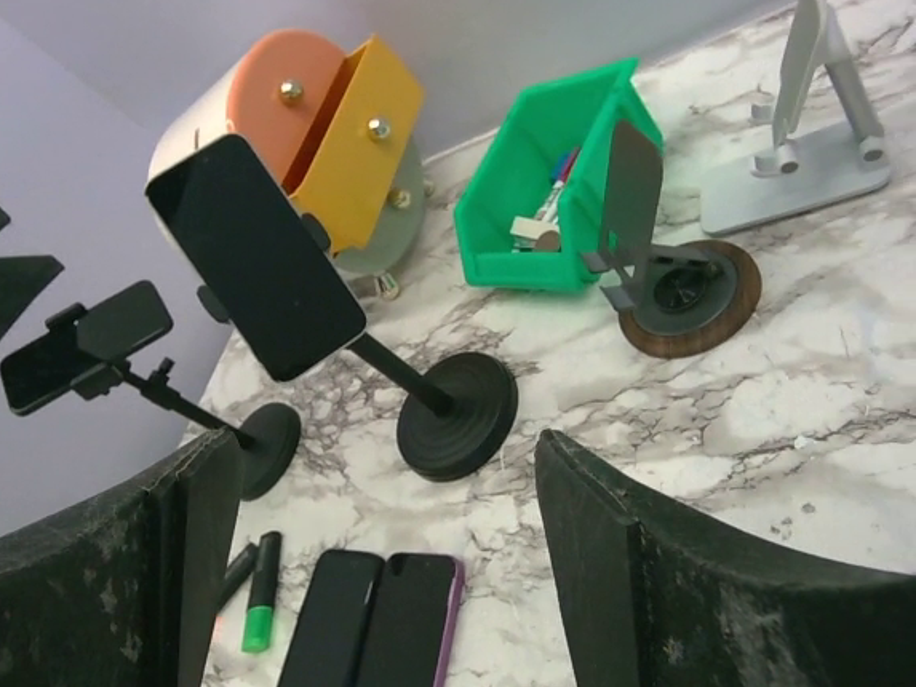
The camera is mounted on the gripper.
Query: Suppose someone pokes the grey folding stand at x=814, y=170 so it slides right in the picture; does it go away from the centre or toward the centre of the frame?
Result: Away from the centre
Query: With pixel x increasing to the right, is the grey folding stand at x=814, y=170's x-coordinate minus the image centre's x positive or negative?
Result: Positive
